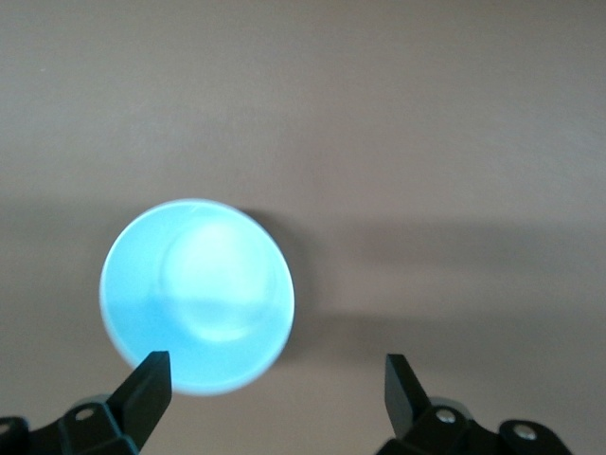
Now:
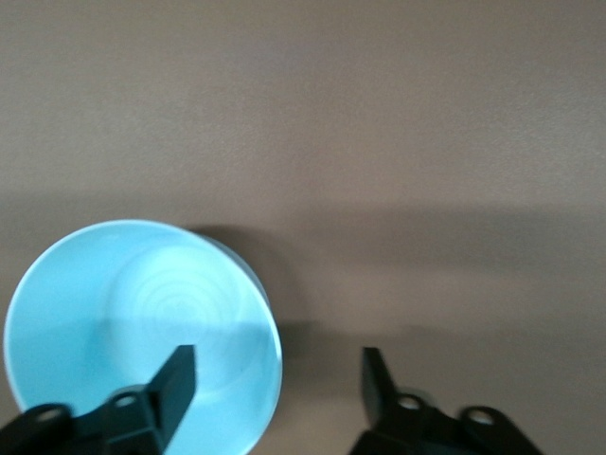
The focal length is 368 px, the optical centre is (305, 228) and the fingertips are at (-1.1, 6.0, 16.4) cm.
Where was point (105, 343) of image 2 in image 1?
[162, 304]
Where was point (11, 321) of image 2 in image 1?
[107, 286]
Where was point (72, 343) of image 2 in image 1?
[142, 305]
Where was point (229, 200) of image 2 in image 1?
[255, 190]
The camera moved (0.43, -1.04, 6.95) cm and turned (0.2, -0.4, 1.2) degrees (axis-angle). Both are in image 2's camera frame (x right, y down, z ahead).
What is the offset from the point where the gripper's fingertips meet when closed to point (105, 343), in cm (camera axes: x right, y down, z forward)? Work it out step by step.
Match in image 1: (162, 304)
Lens distortion: small
With the camera's turn undone = (162, 304) rotated by (-0.2, 0.4, -1.2) degrees = (166, 308)
Parallax in x = 166 - 105 = 61 px
Pixels from centre = 166 - 305 = -139 px
Depth = (focal length × move right - pixels from centre × move ahead) / parallax = (368 × 0.43 - (-139) × 6.95) / 61 = (158.24 - (-966.05)) / 61 = 1124.29 / 61 = 18.4 cm
Right of the camera = (x - centre x) × depth / focal length = (105 - 305) × 18.4 / 368 = -10.0 cm
Down from the camera = (y - centre y) × depth / focal length = (343 - 228) × 18.4 / 368 = 5.8 cm
From the fingertips = (right, down, depth) - fingertips = (-10.0, 5.8, 18.4) - (-1.1, 6.0, 16.4) = (-8.9, -0.2, 2.0) cm
If I closed now, would that point be between the fingertips? no
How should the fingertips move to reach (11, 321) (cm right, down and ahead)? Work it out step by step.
Match in image 1: (107, 286)
Lens distortion: small
With the camera's turn undone = (107, 286) rotated by (-0.2, 0.4, -1.2) degrees = (111, 291)
Parallax in x = 111 - 11 = 100 px
Pixels from centre = 111 - 305 = -194 px
Depth = (focal length × move right - pixels from centre × move ahead) / parallax = (368 × 0.43 - (-194) × 6.95) / 100 = (158.24 - (-1348.3)) / 100 = 1506.54 / 100 = 15.1 cm
Right of the camera ≈ -12.2 cm
Down from the camera ≈ 3.9 cm
From the fingertips = (right, down, depth) - fingertips = (-12.2, 3.9, 15.1) - (-1.1, 6.0, 16.4) = (-11.1, -2.1, -1.3) cm
If I closed now, would that point be between the fingertips? no
